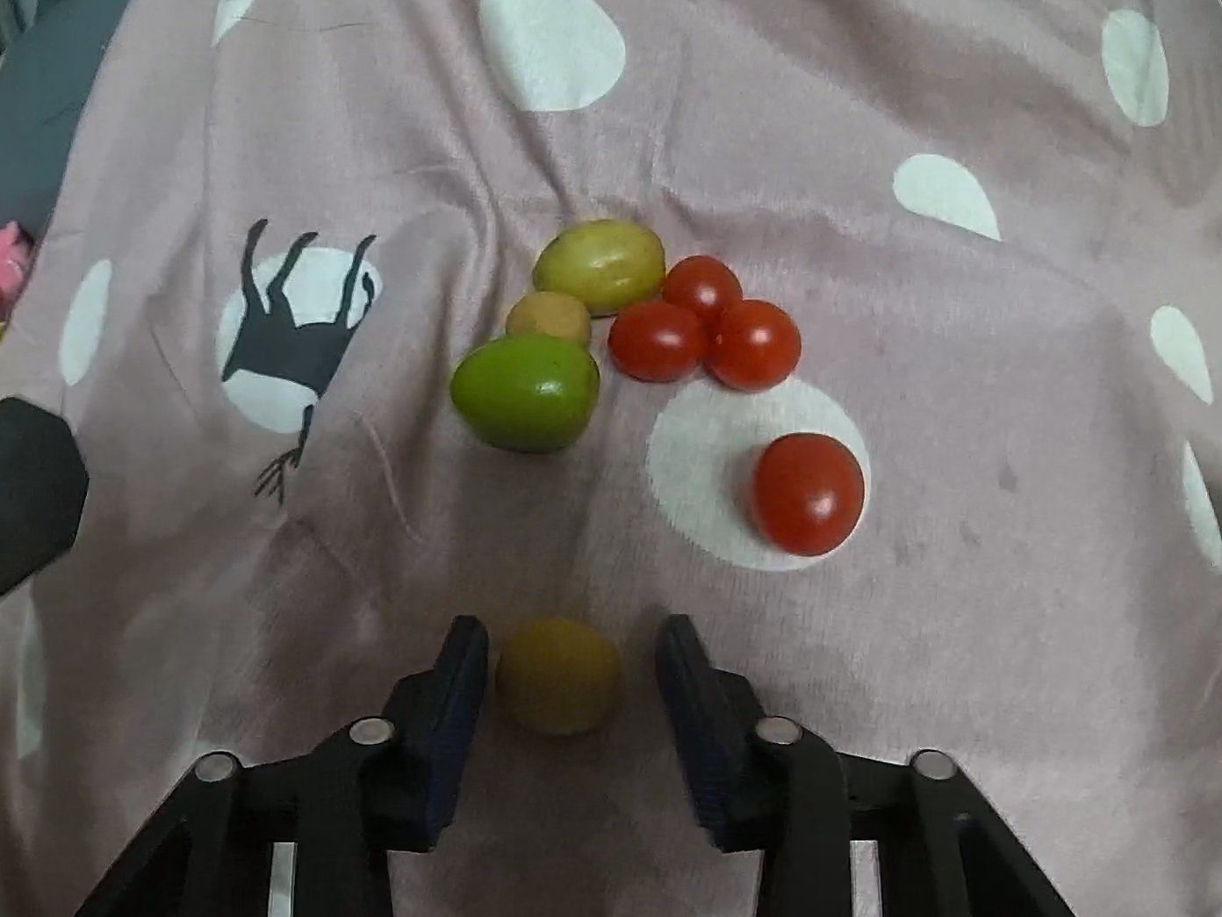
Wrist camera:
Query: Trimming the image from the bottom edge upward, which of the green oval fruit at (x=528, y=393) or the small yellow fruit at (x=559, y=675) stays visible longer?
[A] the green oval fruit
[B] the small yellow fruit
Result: [A] the green oval fruit
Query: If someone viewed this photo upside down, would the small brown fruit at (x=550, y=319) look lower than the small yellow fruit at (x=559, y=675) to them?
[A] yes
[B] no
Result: [A] yes
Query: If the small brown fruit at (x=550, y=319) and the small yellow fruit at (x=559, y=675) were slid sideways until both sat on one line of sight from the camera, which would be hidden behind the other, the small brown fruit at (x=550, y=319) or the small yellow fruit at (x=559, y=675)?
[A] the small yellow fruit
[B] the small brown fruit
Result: [B] the small brown fruit
